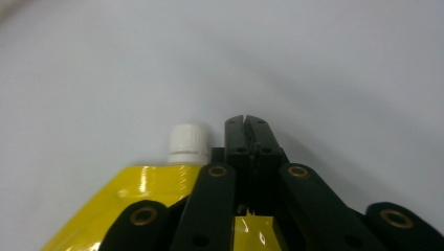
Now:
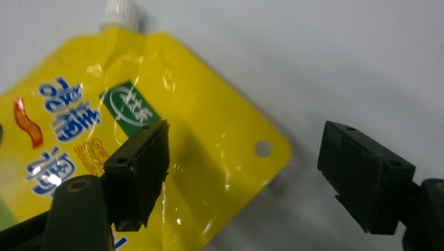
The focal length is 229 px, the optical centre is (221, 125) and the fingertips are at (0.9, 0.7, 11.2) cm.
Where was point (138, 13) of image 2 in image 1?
[205, 131]
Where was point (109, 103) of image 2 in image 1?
out of view
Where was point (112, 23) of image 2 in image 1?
[178, 163]
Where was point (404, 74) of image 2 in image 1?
out of view
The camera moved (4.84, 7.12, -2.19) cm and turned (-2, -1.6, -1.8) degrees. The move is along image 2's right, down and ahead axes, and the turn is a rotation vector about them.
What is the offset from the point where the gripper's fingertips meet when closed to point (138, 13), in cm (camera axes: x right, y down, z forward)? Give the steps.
In image 1: (205, 131)
Lens distortion: small
With the camera's turn undone = (205, 131) rotated by (2, 1.6, 1.8) degrees = (211, 123)
Shift in y = 123 - 13 = 110 px
Pixels from centre = 123 - 125 = -2 px
Depth = (focal length * move down - pixels from centre * move ahead) / shift = (229 * 7.12 - (-2) * (-2.19)) / 110 = (1630.48 - 4.38) / 110 = 1626.1 / 110 = 14.8 cm
Right of the camera = (x - centre x) * depth / focal length = (138 - 221) * 14.8 / 229 = -5.4 cm
Down from the camera = (y - centre y) * depth / focal length = (13 - 125) * 14.8 / 229 = -7.2 cm
Offset = (right, down, depth) - fingertips = (-5.4, -7.2, 14.8) - (0.9, 0.7, 11.2) = (-6.3, -7.9, 3.6) cm
Would closing now pinch that exact spot? no
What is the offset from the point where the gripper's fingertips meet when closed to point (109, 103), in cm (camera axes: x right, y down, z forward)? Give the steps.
In image 1: out of view, so can't triangulate
Depth ~ 12.5 cm
Right of the camera = (x - centre x) * depth / focal length = (109 - 221) * 12.5 / 229 = -6.1 cm
Down from the camera = (y - centre y) * depth / focal length = (103 - 125) * 12.5 / 229 = -1.2 cm
Offset = (right, down, depth) - fingertips = (-6.1, -1.2, 12.5) - (0.9, 0.7, 11.2) = (-7.0, -1.9, 1.3) cm
Would closing now pinch that exact spot? no
